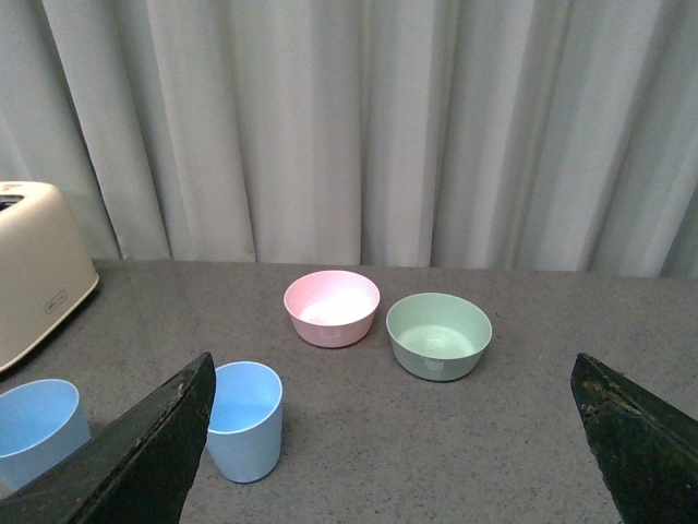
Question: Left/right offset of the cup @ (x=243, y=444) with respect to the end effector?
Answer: left: 9.2 centimetres

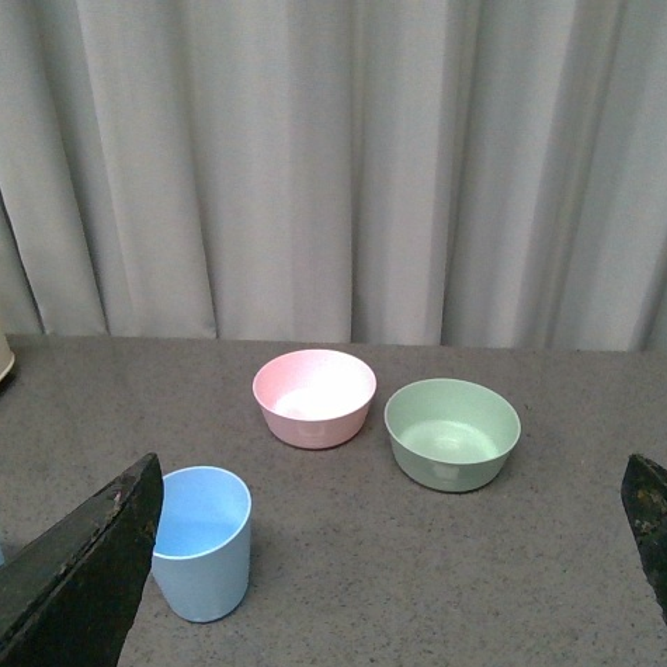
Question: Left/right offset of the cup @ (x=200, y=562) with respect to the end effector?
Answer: left: 9.0 centimetres

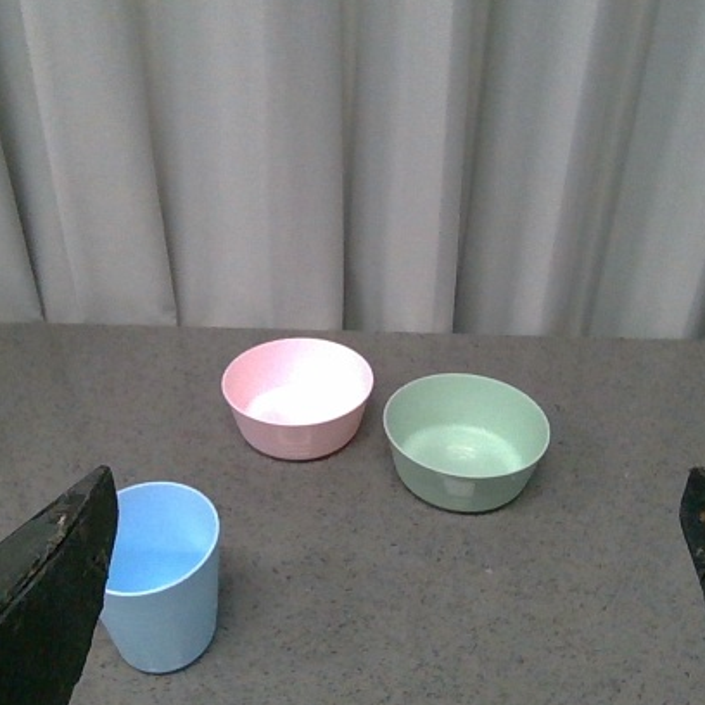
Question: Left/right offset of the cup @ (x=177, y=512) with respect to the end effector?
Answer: left: 9.7 centimetres

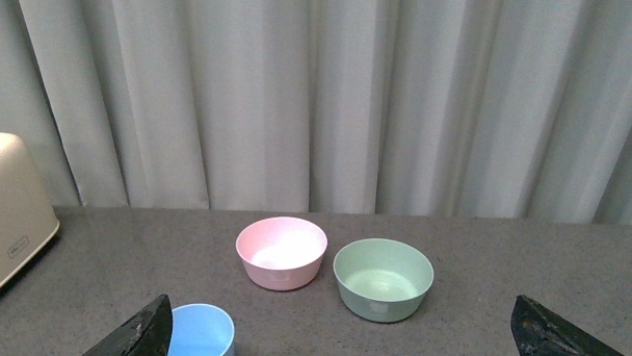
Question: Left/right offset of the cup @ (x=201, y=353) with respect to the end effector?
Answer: left: 10.8 centimetres

